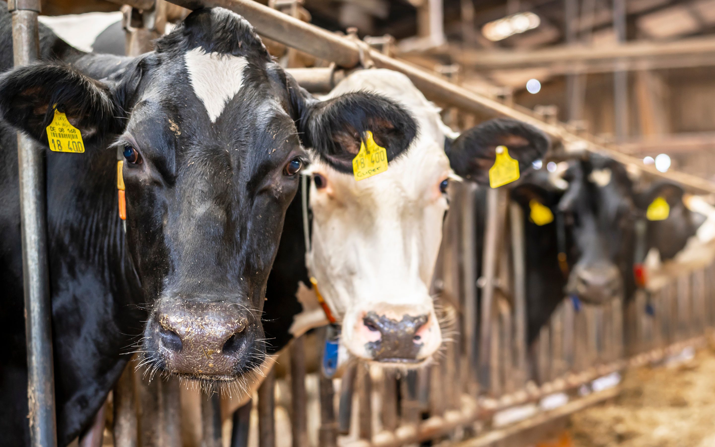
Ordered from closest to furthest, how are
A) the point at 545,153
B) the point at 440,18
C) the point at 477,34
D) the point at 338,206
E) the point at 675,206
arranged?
1. the point at 338,206
2. the point at 545,153
3. the point at 675,206
4. the point at 440,18
5. the point at 477,34

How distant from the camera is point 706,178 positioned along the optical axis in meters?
9.91

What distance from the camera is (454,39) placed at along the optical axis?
1100cm

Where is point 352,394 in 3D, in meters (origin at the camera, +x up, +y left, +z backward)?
(-0.86, 0.03, -2.96)

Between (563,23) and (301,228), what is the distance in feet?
34.8

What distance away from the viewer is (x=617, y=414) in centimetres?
482

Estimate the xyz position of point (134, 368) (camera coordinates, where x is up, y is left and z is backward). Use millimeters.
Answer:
(-468, 719, -1888)

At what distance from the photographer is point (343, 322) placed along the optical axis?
1854mm

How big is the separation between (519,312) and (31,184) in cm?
336

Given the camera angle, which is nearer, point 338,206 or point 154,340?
point 154,340

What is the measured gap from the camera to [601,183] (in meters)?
4.07

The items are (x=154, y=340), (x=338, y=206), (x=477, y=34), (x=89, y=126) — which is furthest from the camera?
(x=477, y=34)

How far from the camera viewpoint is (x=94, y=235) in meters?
1.64

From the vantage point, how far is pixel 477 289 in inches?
158

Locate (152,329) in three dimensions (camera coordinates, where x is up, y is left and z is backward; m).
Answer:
(-0.22, 0.43, -1.24)

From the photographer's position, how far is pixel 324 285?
200 cm

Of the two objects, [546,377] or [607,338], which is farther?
[607,338]

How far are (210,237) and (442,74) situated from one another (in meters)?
2.44

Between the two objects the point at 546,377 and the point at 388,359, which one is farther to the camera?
the point at 546,377

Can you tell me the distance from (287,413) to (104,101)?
10.0 feet

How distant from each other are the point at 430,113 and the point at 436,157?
23cm

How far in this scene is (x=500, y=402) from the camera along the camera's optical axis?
3863 millimetres

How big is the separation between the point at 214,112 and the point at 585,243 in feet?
10.4
